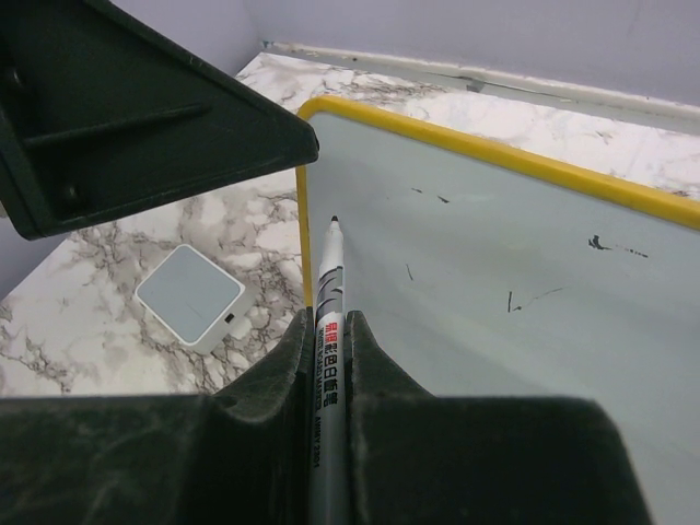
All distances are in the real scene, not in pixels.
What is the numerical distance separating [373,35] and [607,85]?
284mm

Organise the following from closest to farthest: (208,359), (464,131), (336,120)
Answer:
1. (336,120)
2. (208,359)
3. (464,131)

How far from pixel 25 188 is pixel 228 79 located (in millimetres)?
61

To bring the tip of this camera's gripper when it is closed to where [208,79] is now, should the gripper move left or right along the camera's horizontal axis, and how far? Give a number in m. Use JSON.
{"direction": "left", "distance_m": 0.036}

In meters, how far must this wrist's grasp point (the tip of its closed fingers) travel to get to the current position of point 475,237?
0.058

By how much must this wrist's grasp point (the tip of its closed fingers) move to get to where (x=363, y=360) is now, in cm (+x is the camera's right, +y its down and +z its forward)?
(0.8, 0.3, -4.7)

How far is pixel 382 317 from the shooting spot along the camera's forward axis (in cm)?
21.2

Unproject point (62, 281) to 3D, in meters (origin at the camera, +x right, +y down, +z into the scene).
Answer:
(-0.323, 0.018, 0.472)

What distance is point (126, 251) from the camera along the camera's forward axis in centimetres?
47.2

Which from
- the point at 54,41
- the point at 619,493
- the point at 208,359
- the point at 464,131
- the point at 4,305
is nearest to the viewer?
the point at 619,493

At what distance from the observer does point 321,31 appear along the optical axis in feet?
1.948

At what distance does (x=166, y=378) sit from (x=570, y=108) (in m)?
0.459

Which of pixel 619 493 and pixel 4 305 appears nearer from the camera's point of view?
pixel 619 493

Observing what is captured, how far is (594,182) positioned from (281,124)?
3.67 inches

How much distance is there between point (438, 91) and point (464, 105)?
4.2cm

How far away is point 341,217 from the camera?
198 millimetres

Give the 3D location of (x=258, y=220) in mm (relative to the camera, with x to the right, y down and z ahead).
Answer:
(-98, -47, 444)

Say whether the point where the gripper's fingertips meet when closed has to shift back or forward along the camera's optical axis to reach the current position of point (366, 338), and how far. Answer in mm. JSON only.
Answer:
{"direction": "back", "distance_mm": 30}

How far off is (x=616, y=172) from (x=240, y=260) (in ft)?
1.147

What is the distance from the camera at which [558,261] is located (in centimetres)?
13.7

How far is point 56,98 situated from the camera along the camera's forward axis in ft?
0.375

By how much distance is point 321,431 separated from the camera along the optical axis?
9.4 cm

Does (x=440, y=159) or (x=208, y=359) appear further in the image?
(x=208, y=359)

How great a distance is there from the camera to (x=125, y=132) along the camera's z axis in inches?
4.79

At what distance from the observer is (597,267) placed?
0.129 m

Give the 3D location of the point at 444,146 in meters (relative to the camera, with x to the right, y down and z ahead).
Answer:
(0.031, -0.040, 0.144)

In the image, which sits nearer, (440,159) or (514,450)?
(514,450)
